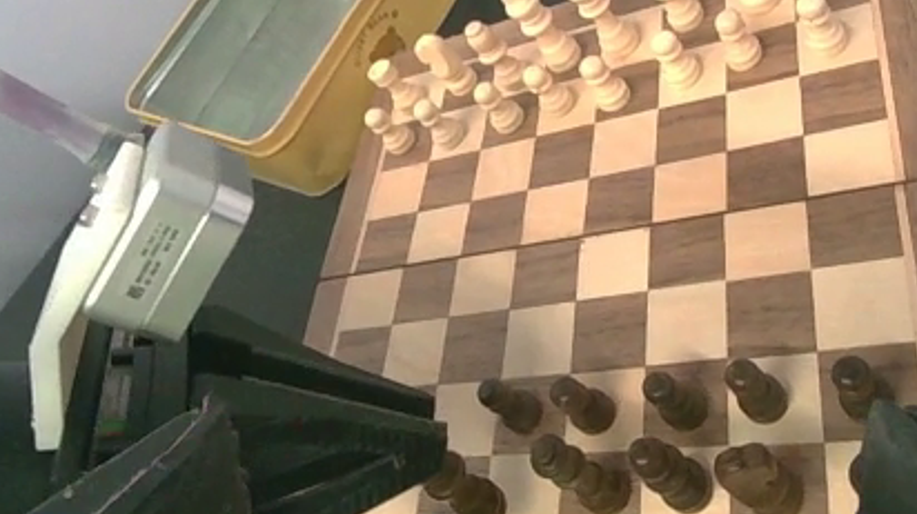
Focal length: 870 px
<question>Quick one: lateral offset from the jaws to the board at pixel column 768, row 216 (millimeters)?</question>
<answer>83 mm right.</answer>
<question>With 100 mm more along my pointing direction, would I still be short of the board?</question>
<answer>Yes.</answer>
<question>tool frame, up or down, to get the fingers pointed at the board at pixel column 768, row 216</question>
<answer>Down.</answer>
